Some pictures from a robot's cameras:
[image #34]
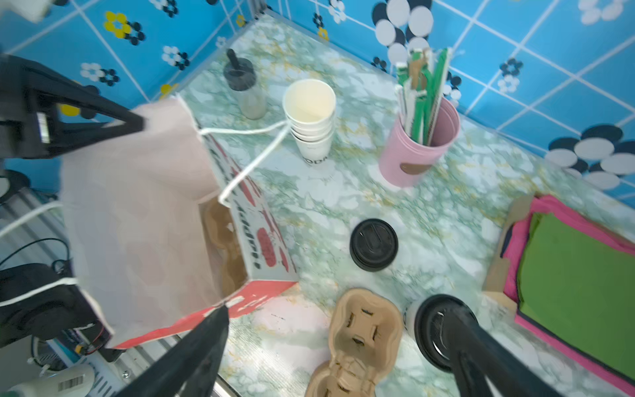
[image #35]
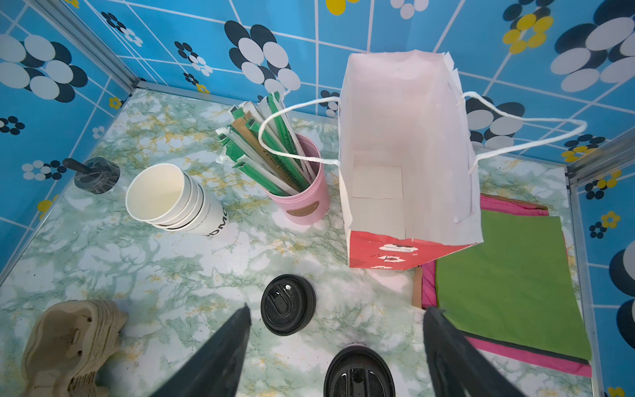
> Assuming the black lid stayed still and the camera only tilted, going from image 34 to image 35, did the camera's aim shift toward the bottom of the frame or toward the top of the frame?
toward the top of the frame
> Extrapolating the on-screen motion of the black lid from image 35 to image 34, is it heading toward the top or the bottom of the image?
the top
